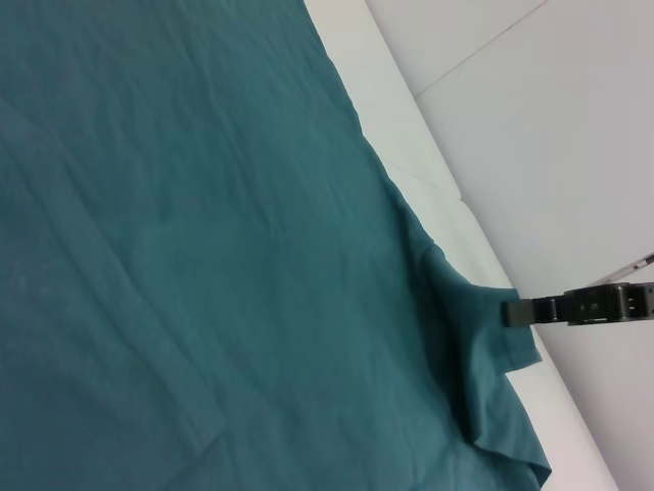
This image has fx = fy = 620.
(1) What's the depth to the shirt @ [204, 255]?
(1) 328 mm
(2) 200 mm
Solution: 1
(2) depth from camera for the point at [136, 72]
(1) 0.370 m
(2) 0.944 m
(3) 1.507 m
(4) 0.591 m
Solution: 1
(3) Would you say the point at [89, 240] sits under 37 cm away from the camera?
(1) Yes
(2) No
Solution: 1
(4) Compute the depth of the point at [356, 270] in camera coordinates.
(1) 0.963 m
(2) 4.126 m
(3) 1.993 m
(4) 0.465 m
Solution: 4
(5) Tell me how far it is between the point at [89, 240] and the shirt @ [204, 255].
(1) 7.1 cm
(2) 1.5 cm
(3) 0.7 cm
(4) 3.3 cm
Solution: 1
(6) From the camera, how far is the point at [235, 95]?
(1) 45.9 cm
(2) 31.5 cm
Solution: 1
